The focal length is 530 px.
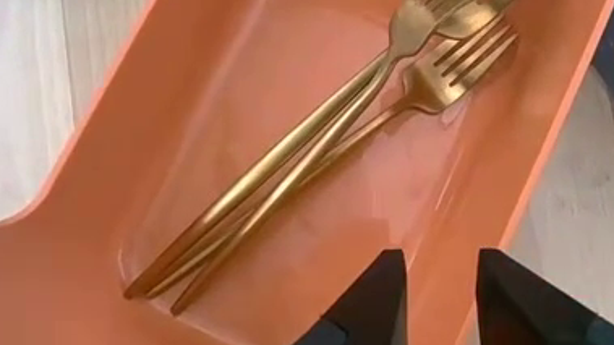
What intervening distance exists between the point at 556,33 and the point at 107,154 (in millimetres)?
167

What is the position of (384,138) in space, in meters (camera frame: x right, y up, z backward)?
(0.034, 0.015, -0.224)

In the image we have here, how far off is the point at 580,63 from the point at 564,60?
0.015 m

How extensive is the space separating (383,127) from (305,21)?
60 millimetres

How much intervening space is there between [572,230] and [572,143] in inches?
1.53

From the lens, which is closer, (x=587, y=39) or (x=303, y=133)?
(x=587, y=39)

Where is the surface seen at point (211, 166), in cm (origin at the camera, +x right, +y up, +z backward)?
(-3.9, 0.3, -23.2)

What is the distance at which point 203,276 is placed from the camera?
0.717ft

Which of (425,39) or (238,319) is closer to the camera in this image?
(425,39)

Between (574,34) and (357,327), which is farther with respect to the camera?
(574,34)

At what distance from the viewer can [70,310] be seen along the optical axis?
7.63 inches

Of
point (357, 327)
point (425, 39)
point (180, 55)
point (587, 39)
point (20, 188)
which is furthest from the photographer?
point (20, 188)

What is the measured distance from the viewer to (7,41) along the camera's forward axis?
25.4 centimetres

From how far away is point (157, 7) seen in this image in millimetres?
194

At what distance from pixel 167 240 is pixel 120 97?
6.3cm

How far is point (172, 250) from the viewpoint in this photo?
21.8cm

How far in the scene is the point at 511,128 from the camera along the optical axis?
186 millimetres

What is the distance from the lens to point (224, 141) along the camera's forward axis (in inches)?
9.20

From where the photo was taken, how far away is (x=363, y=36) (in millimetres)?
235

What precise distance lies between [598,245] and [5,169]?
257mm

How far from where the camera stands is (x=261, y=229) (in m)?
0.223

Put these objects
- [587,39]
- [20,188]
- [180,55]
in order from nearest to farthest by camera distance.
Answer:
[587,39] → [180,55] → [20,188]

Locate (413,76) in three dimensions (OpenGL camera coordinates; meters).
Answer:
(0.040, 0.036, -0.196)
